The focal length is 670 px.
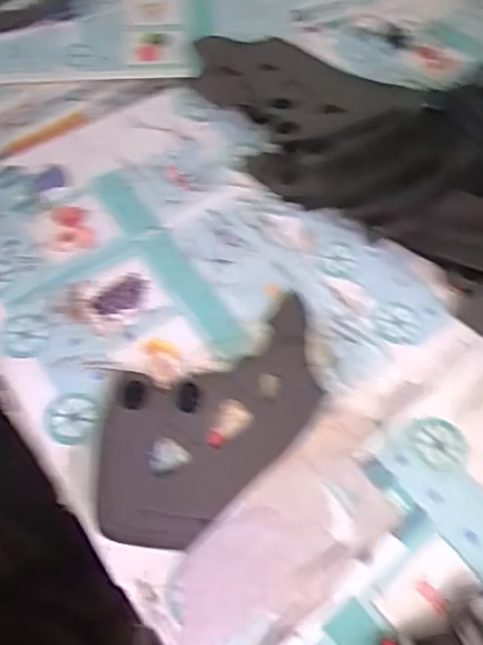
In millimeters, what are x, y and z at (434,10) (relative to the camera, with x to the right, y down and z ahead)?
(240, -385, 787)

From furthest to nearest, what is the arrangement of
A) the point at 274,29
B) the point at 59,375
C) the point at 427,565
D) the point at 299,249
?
the point at 274,29 > the point at 299,249 > the point at 59,375 > the point at 427,565

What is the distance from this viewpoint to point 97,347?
55.3 centimetres

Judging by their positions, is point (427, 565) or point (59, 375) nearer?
point (427, 565)

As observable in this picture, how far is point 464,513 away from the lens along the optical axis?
0.498m

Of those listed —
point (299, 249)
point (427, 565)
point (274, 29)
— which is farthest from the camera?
point (274, 29)

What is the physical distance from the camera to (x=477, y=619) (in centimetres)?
44.4

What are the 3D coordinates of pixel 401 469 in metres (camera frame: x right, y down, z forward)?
(0.118, 0.107, 0.509)

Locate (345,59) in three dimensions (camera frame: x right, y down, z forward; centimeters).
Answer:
(11.9, -30.0, 73.4)

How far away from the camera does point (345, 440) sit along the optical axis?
0.517m

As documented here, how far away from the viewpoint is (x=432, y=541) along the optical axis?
48.5 centimetres

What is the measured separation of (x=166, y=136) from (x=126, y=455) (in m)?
0.333

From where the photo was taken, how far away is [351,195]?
58.9cm

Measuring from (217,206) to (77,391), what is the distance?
0.705ft

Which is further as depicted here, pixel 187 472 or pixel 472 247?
pixel 472 247

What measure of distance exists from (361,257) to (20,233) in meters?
0.310

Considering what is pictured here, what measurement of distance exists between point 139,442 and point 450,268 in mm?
297

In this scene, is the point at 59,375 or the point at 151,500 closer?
the point at 151,500

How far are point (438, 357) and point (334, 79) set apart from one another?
31.6cm

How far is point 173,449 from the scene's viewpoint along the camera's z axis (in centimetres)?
50.8

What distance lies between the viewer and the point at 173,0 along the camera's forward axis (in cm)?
77.3

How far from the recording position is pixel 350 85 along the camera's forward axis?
0.669 metres

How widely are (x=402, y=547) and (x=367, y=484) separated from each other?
47 millimetres
